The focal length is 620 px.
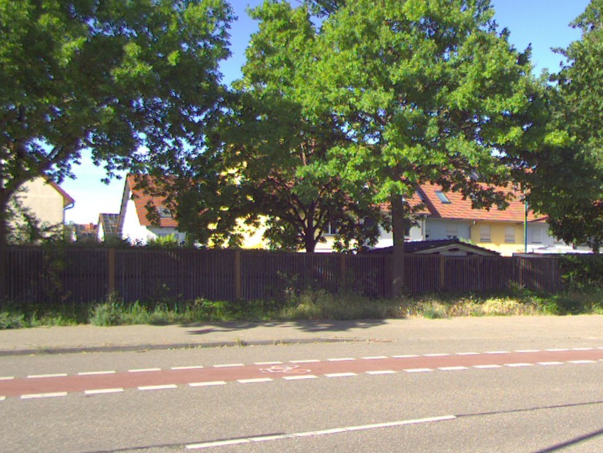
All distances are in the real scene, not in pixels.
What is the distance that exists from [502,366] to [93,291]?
13.5 meters

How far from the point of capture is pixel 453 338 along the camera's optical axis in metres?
14.0

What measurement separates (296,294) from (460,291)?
6092 mm

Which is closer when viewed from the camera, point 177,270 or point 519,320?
point 519,320

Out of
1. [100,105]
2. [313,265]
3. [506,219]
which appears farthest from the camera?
[506,219]

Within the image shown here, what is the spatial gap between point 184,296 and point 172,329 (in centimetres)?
422

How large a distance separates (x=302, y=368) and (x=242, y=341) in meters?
4.34

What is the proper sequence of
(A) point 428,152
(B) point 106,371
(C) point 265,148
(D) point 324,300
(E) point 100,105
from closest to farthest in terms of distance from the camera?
(B) point 106,371 → (E) point 100,105 → (A) point 428,152 → (C) point 265,148 → (D) point 324,300

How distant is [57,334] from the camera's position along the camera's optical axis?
13.9m

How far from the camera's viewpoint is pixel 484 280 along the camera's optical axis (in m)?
24.2

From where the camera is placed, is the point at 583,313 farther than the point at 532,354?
Yes

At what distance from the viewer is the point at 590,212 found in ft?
106

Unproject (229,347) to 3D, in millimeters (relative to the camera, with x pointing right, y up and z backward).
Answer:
(-1480, -2405, -12878)

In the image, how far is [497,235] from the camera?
50.3m

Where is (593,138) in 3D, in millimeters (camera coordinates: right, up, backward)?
(10988, 3180, -22621)

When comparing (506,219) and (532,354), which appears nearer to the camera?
(532,354)

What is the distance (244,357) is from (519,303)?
42.7 ft

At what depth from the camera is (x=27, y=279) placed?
18.6m

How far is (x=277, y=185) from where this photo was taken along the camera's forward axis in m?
28.3

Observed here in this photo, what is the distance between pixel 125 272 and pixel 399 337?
30.5 ft

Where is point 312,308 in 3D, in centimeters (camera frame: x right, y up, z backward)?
(35, -241, -1896)

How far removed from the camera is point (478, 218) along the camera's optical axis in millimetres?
49480

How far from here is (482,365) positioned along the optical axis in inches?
389
